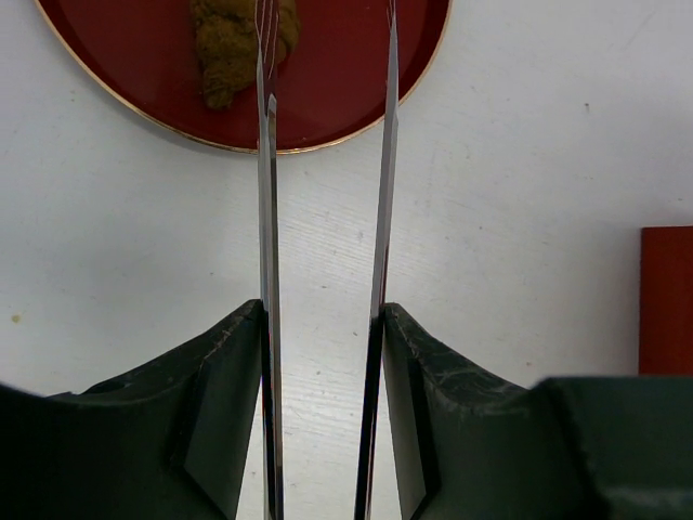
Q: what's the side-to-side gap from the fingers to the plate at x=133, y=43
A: 13.9 centimetres left.
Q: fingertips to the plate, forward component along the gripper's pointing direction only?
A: ~22.3 centimetres.
